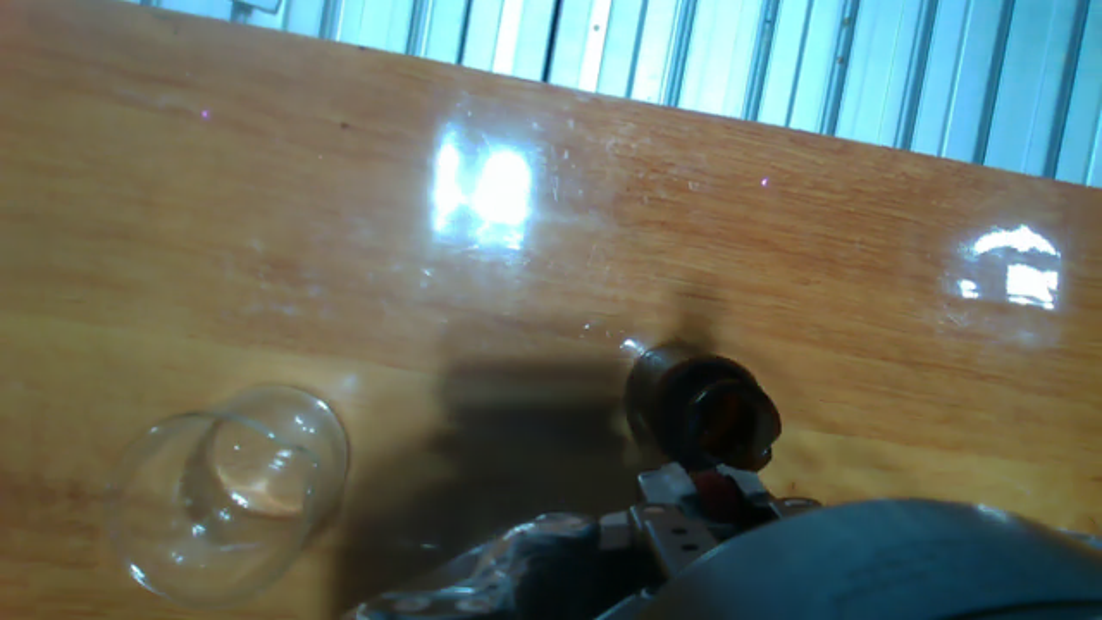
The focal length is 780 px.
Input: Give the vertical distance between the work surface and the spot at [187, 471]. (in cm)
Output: It's 0.0 cm up.
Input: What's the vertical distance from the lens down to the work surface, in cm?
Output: The camera is at 42.1 cm.
